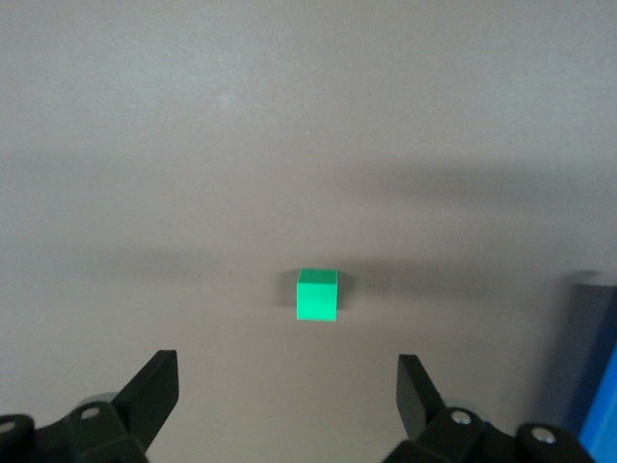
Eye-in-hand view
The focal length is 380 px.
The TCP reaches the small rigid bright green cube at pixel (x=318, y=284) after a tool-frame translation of 2 cm to the right, 1 cm up and 15 cm forward.
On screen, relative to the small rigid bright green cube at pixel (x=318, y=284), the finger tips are lower.
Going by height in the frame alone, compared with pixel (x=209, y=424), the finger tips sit higher.
